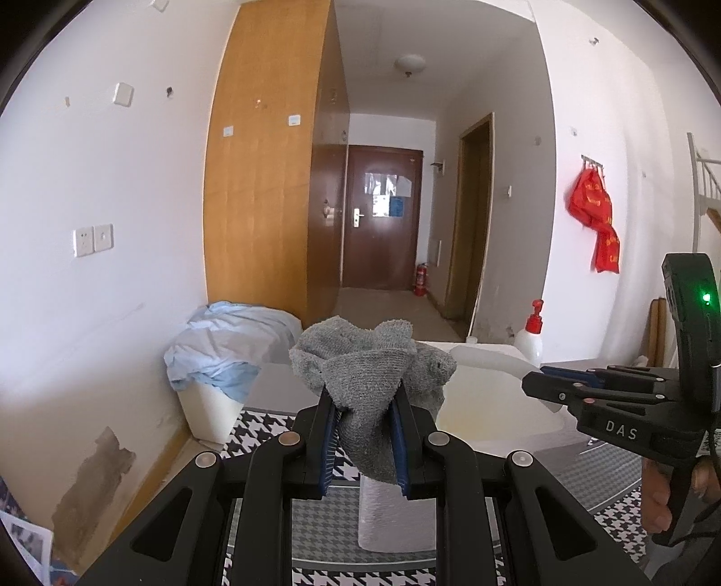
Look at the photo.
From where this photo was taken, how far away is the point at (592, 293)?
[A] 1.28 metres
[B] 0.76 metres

[A]

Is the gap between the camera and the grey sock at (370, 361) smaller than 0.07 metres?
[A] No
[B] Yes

[A]

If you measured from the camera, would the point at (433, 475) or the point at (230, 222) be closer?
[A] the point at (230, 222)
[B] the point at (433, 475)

[B]

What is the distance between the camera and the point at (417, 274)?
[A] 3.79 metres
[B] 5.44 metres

[A]

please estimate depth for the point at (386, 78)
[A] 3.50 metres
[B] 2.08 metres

[B]

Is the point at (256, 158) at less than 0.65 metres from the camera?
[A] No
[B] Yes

[A]

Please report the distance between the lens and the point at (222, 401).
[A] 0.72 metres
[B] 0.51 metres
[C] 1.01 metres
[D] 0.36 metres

[C]

